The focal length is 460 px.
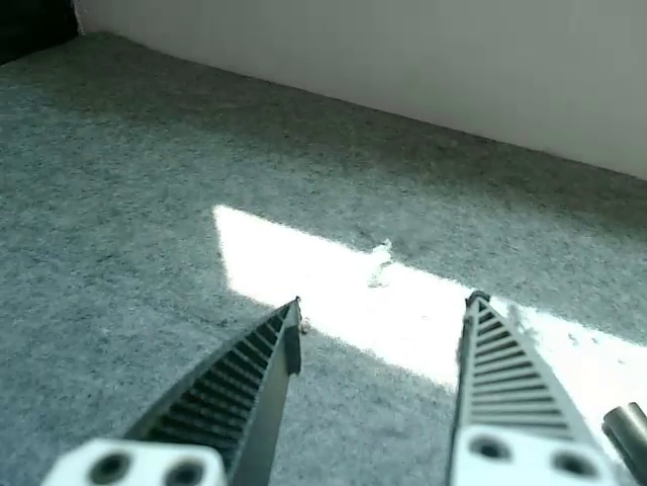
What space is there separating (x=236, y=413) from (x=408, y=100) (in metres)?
0.409

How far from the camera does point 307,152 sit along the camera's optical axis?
15.32 inches

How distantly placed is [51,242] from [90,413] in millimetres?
125

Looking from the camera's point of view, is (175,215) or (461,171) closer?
(175,215)

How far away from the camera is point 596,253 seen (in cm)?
32.6

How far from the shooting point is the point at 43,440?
19.7 cm

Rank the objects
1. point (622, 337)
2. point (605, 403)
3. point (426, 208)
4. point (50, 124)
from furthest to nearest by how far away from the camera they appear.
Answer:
1. point (50, 124)
2. point (426, 208)
3. point (622, 337)
4. point (605, 403)

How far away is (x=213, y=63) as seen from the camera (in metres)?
0.508

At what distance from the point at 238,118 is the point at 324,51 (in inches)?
4.42

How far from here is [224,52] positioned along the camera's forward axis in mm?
493

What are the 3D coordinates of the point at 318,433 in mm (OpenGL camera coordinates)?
(-2, -88, -210)

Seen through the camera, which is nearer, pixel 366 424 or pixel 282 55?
pixel 366 424

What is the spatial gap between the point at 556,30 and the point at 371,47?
0.155m

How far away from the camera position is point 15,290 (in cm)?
25.4

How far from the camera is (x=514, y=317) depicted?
27.4 cm

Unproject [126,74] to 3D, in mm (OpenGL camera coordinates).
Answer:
(-199, 170, -466)

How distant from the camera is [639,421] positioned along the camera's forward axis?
0.698 ft

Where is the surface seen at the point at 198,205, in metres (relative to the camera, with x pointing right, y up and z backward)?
(-0.088, 0.026, -0.323)

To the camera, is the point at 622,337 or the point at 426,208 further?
the point at 426,208

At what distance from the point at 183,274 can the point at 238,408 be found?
19.4cm

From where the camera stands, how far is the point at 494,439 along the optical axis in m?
0.076

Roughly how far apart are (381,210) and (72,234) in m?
0.209

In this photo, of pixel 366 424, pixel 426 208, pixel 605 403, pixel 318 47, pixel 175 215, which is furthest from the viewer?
pixel 318 47
